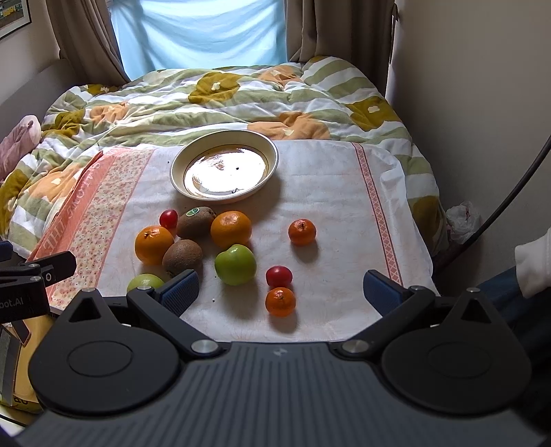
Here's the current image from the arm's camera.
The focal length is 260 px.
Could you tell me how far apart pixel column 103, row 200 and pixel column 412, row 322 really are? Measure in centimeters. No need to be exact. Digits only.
56
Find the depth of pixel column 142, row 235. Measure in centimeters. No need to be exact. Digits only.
33
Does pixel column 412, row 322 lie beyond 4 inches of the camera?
Nope
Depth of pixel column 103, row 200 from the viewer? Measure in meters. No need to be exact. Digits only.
0.44
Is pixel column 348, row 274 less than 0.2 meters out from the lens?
Nope
